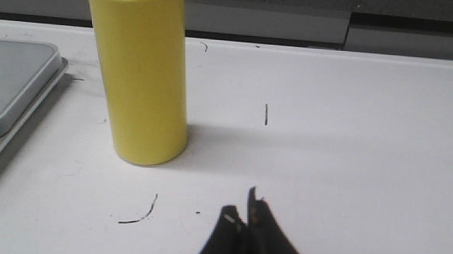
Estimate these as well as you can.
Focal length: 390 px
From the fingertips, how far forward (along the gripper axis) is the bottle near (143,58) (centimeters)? About 16.0cm
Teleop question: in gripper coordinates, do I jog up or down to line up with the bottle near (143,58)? Up
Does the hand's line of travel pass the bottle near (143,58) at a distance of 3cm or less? No
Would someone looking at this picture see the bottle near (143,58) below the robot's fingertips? No
